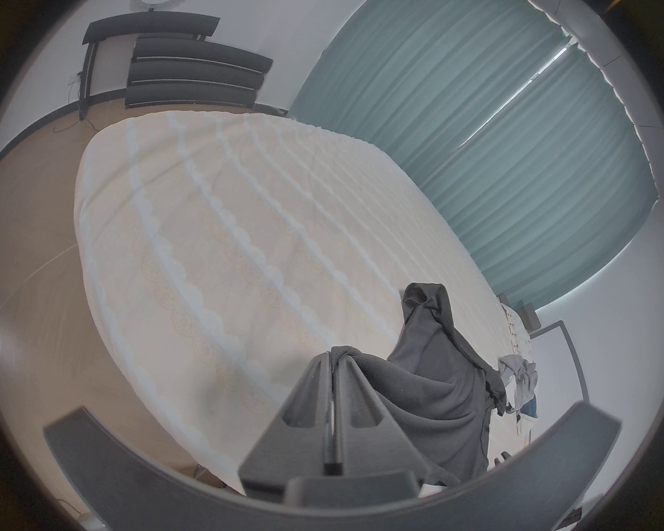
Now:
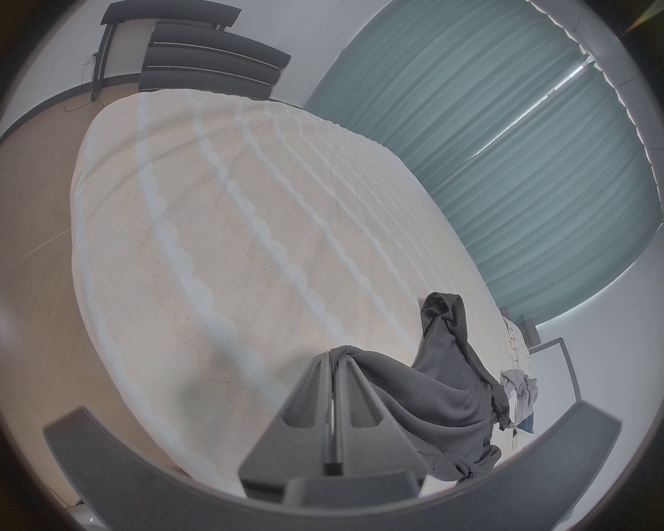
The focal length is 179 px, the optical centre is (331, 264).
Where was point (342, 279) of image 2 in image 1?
[317, 276]
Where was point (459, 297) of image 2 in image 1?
[441, 286]
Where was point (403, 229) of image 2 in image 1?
[384, 224]
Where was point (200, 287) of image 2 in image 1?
[192, 289]
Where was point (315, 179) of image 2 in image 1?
[293, 185]
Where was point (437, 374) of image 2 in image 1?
[419, 360]
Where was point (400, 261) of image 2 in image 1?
[380, 255]
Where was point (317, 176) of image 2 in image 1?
[295, 182]
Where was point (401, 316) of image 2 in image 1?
[379, 306]
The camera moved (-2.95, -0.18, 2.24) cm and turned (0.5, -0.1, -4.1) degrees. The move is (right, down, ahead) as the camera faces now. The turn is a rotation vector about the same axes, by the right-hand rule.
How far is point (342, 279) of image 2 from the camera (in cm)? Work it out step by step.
In image 1: (317, 276)
Lens distortion: small
Without the rotation = (317, 276) rotated by (-0.5, 0.1, 4.1) degrees = (316, 277)
Shift in x = 316 - 342 = -26 px
Pixels from centre = 316 - 331 = -15 px
Depth = (focal length * move right - pixels from centre * move ahead) / shift = (179 * (-2.95) - (-15) * 2.24) / (-26) = (-528.05 - (-33.6)) / (-26) = -494.45 / (-26) = 19.0 cm
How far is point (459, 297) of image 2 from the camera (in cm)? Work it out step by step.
In image 1: (441, 286)
Lens distortion: too large to triangulate
Depth: about 29.5 cm
